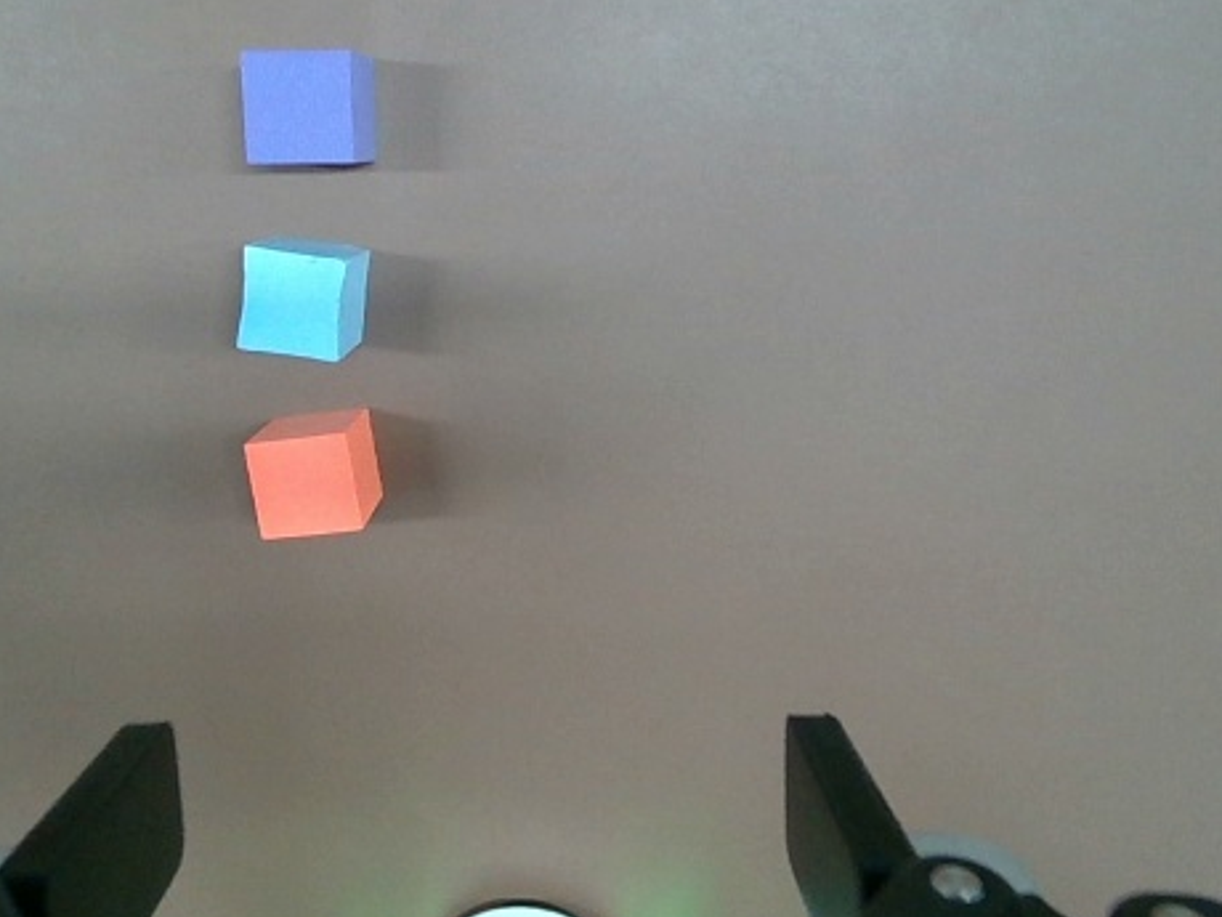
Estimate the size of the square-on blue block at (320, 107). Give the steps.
True span ≈ 7.0 cm
Edge pixels: (243, 107), (373, 107)
Apparent span = 373 − 243 = 130 px
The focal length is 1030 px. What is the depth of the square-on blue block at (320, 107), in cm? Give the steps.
Distance from the camera = focal length × true span ÷ apparent span = 1030 × 7.0 ÷ 130 = 55.5 cm
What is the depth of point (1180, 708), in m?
0.674
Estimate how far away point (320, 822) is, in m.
0.724
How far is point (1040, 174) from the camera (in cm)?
60.1
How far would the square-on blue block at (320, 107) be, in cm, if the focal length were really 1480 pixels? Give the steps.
Distance from the camera = focal length × true span ÷ apparent span = 1480 × 7.0 ÷ 130 = 79.7 cm
